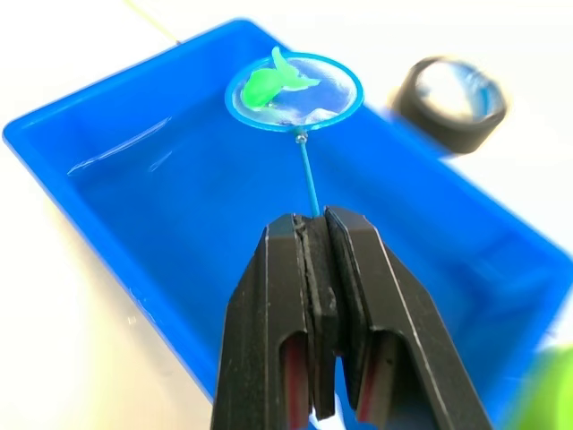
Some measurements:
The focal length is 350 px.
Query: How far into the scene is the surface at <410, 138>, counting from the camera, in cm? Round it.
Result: Roughly 22 centimeters
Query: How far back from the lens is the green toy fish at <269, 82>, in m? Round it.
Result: Roughly 0.20 meters
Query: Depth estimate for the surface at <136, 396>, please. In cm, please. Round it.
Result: Roughly 19 centimeters
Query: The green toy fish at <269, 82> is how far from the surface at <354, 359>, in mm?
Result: Roughly 168 millimeters
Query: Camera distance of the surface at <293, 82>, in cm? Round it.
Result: Roughly 19 centimeters
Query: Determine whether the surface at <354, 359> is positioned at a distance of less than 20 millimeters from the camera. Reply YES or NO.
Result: NO
